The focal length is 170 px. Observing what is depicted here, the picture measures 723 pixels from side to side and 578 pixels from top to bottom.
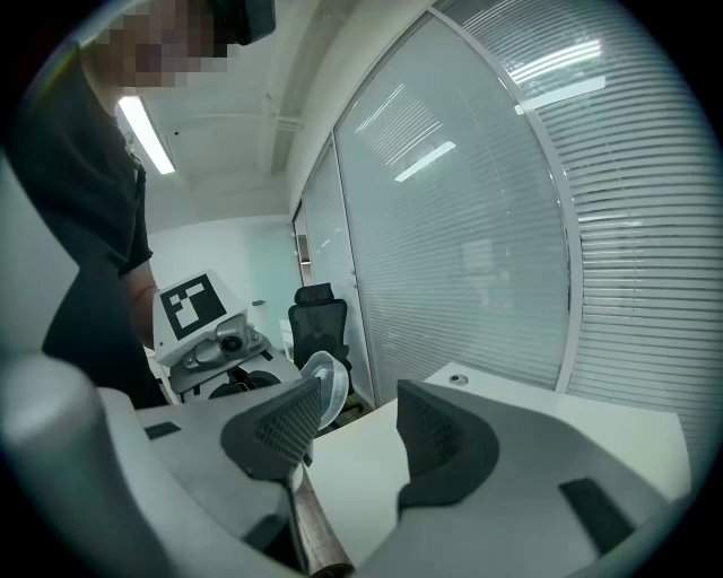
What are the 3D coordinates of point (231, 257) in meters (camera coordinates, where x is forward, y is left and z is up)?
(2.267, 2.039, 0.549)

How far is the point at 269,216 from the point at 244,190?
67.1 centimetres

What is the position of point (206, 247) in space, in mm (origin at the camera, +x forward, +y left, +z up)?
(2078, 2423, 706)

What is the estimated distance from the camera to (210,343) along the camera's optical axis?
0.121 m

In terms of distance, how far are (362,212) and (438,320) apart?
2.354 ft

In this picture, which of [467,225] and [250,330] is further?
[467,225]

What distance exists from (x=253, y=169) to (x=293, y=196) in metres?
1.079

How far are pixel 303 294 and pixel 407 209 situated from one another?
3.283 ft

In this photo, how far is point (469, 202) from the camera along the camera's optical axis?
449 millimetres

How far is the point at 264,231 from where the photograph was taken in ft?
8.279

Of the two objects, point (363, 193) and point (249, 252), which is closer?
point (363, 193)

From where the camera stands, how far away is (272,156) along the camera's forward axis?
2.115 metres

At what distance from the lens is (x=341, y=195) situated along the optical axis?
42.31 inches

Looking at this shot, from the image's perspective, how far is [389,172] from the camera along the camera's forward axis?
0.697 m

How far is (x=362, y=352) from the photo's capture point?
1.236 m

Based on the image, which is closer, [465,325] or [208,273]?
[208,273]

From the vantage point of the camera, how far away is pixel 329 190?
4.116 feet

